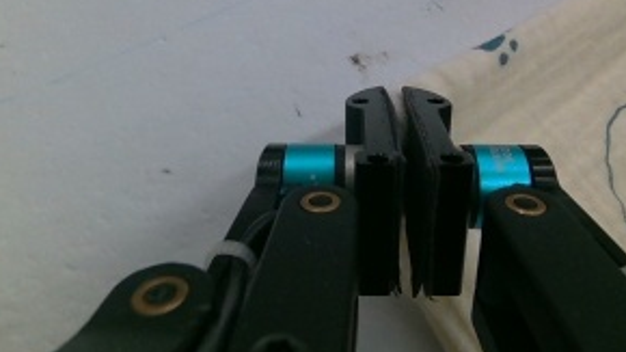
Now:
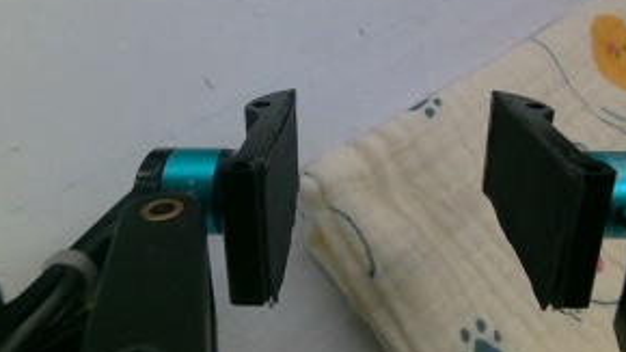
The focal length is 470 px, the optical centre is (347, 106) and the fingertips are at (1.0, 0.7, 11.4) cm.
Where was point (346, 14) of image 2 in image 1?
out of view
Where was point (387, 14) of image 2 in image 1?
out of view
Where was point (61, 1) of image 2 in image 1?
out of view
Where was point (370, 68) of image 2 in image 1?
out of view
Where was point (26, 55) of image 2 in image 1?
out of view
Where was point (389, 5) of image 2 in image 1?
out of view
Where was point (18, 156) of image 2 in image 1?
[4, 51]
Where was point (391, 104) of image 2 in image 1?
[394, 11]
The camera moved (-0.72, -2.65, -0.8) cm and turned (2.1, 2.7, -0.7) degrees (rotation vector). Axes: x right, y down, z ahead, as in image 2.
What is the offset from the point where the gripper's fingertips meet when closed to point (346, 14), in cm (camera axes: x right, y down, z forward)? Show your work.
Same point in image 1: out of view, so can't triangulate
Depth ≈ 19.8 cm
Right of the camera = (x - centre x) * depth / focal length = (346 - 347) * 19.8 / 470 = 0.0 cm
Down from the camera = (y - centre y) * depth / focal length = (14 - 106) * 19.8 / 470 = -3.9 cm
Offset = (right, down, depth) - fingertips = (0.0, -3.9, 19.8) - (1.0, 0.7, 11.4) = (-1.0, -4.6, 8.4) cm
Between the fingers? no
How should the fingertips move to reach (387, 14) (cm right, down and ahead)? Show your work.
Same point in image 1: out of view, so can't triangulate
Depth ≈ 20.3 cm
Right of the camera = (x - centre x) * depth / focal length = (387 - 347) * 20.3 / 470 = 1.7 cm
Down from the camera = (y - centre y) * depth / focal length = (14 - 106) * 20.3 / 470 = -4.0 cm
Offset = (right, down, depth) - fingertips = (1.7, -4.0, 20.3) - (1.0, 0.7, 11.4) = (0.7, -4.7, 8.9) cm
Between the fingers? no
